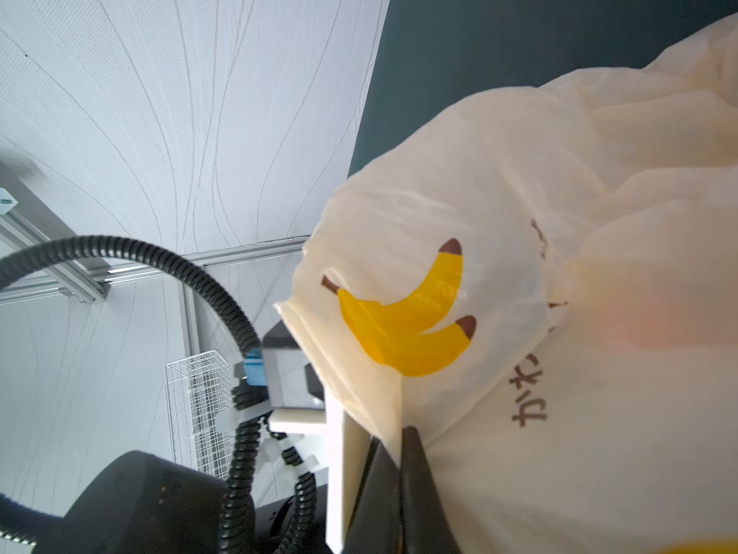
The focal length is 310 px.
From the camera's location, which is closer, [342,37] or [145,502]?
[145,502]

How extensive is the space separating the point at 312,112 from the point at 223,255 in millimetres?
474

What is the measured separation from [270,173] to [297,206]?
0.14 meters

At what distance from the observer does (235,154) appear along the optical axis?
2.004 feet

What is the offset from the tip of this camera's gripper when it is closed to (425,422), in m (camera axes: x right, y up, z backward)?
(0.014, 0.000, -0.015)

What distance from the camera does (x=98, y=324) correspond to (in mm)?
757

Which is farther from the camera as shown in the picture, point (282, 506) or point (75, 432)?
point (75, 432)

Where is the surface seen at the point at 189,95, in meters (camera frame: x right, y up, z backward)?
(-0.271, 0.258, -0.487)

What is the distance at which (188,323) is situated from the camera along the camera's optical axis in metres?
0.79

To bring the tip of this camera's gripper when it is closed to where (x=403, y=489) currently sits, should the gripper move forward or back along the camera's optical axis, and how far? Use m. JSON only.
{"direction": "back", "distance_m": 0.024}

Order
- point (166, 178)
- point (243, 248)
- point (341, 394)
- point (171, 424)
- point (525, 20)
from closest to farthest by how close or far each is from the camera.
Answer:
point (341, 394) → point (525, 20) → point (166, 178) → point (171, 424) → point (243, 248)

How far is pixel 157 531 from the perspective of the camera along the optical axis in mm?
143

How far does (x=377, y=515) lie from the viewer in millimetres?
64

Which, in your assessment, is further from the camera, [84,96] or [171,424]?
[171,424]

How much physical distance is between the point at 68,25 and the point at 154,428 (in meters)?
0.66

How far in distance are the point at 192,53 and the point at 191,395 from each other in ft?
2.02

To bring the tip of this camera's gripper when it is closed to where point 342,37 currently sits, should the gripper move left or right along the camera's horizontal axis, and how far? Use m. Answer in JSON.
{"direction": "left", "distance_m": 0.047}

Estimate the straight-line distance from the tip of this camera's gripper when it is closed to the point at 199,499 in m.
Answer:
0.12

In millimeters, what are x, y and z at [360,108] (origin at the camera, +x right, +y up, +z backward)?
(-13, 306, -599)

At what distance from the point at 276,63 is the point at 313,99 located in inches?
3.36

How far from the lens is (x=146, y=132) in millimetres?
520

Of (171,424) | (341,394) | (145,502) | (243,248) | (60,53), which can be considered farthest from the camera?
(243,248)

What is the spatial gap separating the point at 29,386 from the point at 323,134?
30.00 inches

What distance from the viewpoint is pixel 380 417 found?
8.2 cm

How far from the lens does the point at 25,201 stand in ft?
1.87

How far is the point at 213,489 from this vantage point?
0.16 m

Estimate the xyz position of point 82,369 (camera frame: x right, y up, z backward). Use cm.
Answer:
(-60.8, -18.3, -71.7)
